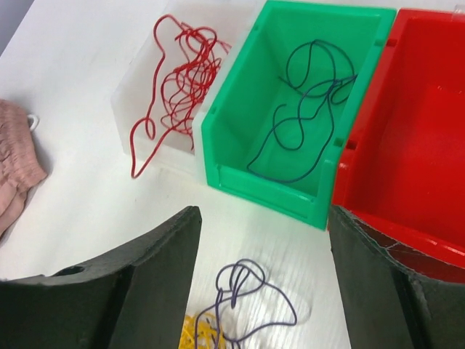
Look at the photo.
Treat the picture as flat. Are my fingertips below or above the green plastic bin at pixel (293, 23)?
below
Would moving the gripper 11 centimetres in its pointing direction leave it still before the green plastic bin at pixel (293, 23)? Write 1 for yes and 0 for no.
1
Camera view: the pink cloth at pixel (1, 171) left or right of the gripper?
left
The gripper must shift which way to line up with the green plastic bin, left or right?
right
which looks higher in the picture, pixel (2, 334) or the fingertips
the fingertips
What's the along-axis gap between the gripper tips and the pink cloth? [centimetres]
about 17.8 centimetres
